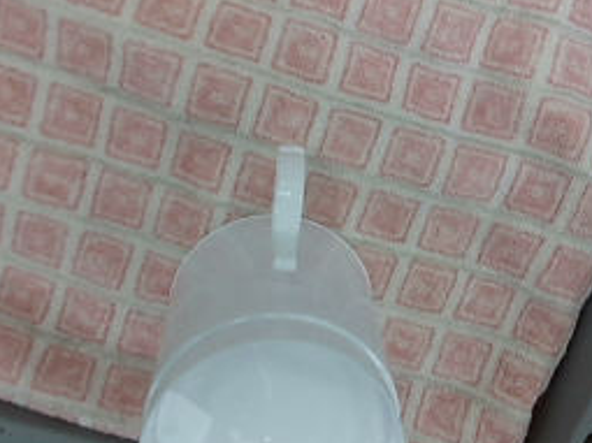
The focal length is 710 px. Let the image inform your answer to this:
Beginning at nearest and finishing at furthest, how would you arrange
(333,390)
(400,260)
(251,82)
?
(333,390)
(251,82)
(400,260)

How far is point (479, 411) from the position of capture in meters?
0.257

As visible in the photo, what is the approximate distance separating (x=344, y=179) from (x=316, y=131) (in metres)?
0.020

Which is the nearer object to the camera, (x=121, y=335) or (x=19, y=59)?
(x=19, y=59)

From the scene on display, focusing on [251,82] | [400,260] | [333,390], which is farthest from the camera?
[400,260]

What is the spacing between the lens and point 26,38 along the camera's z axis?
0.228 m

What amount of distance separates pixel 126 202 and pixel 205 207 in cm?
2.7

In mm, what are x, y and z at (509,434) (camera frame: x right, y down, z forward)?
(77, 77, 256)

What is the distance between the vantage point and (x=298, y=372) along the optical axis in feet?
0.574

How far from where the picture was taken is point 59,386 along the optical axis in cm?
24.2

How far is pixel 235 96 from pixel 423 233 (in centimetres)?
8.0

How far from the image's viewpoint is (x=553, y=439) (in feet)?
0.827

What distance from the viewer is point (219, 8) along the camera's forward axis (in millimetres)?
227

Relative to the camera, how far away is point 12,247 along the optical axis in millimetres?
249

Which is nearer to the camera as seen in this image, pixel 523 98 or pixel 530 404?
pixel 523 98

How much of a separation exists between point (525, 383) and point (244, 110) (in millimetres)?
139

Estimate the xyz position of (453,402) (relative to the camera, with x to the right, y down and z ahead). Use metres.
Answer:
(0.058, 0.066, 0.259)

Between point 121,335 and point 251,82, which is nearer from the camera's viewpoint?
point 251,82

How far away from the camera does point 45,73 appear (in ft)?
0.759

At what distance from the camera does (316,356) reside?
6.84 inches

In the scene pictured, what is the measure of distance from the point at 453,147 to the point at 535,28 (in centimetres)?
4.5

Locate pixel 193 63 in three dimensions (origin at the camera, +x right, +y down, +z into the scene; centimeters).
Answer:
(-3.2, -5.0, 22.4)

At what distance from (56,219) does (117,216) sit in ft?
0.065
